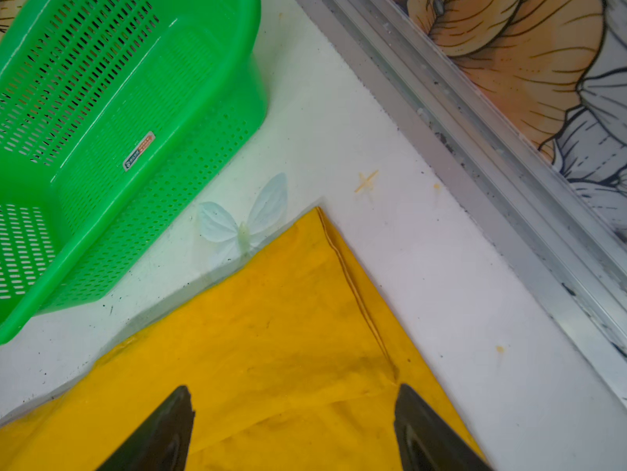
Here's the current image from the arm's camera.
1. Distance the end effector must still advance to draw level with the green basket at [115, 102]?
About 0.324m.
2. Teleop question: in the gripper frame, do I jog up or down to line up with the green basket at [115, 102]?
Up.
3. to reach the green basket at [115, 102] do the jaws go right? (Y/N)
N.
